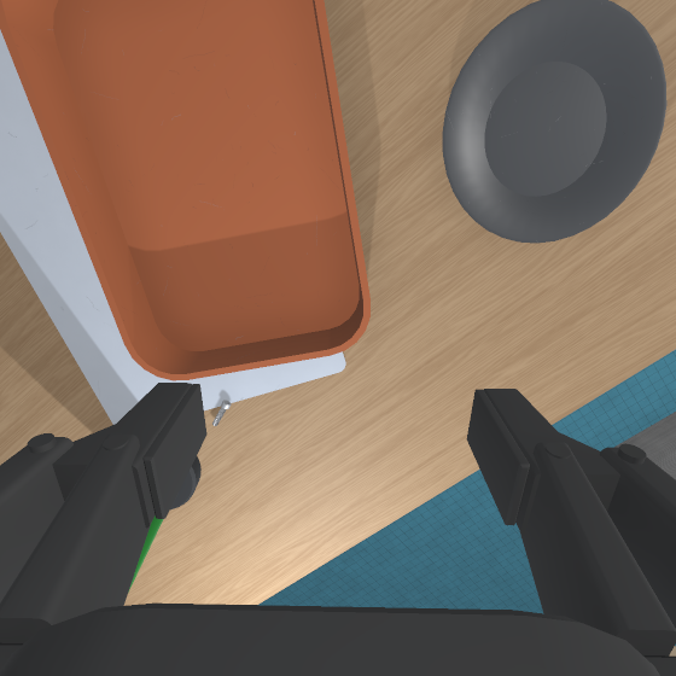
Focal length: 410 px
From the camera's viewpoint, the farther of the bin near (202, 173) and the bolt near (221, 412) is the bolt.
From the viewpoint of this photo, the plate near (554, 118) is 34cm away.
From the bin near (202, 173) to the bolt near (221, 412) it is 23cm.
In this image, the depth of the surface at (547, 306) is roughly 40cm.
The range from the camera to the surface at (616, 144) is 34cm.
